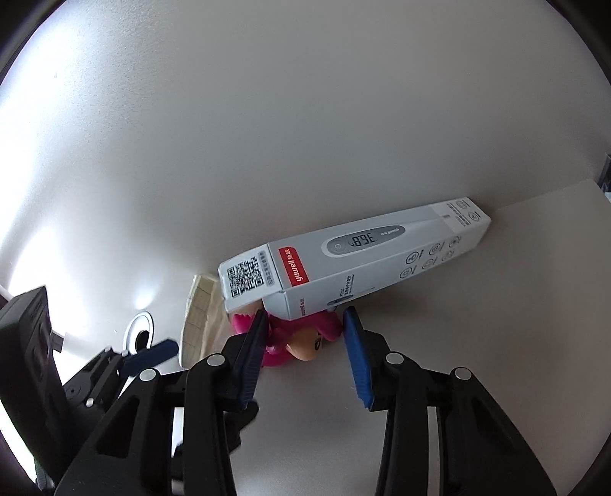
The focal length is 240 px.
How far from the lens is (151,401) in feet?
0.17

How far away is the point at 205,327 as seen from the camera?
0.487 feet

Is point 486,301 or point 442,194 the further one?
point 442,194

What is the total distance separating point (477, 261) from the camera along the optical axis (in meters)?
0.13

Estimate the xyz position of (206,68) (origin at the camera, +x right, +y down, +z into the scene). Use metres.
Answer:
(-0.047, -0.091, 0.078)

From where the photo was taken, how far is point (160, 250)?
174 millimetres

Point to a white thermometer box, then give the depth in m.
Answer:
[351, 260], 0.093 m

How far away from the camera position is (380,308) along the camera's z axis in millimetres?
137

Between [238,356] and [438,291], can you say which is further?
[438,291]

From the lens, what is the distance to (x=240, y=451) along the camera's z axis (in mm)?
110

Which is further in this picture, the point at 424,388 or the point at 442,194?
the point at 442,194

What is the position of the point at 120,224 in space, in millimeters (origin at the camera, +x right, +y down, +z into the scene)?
(-151, -26, 147)

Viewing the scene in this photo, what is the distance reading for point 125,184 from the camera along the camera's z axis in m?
0.12

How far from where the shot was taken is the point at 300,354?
12.3cm

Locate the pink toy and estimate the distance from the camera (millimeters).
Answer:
[302,336], 120 millimeters

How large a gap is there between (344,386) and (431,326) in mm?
62

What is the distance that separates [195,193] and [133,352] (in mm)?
184

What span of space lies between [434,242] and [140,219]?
0.645 ft

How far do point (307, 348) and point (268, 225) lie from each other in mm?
85
